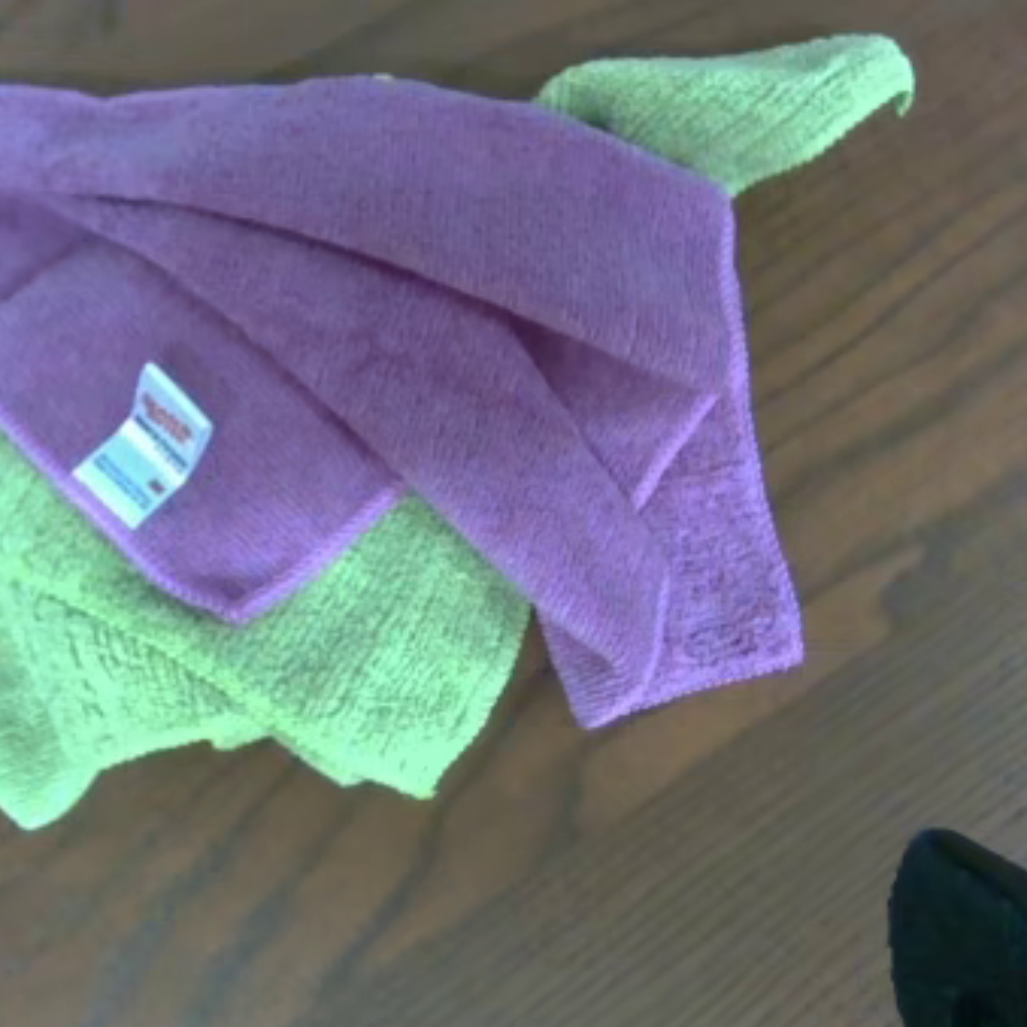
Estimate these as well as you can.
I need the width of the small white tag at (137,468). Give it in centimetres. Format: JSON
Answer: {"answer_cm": 1.9}
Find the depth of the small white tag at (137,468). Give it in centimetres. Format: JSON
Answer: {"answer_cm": 22.7}
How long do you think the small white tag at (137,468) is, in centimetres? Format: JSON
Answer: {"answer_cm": 3.2}
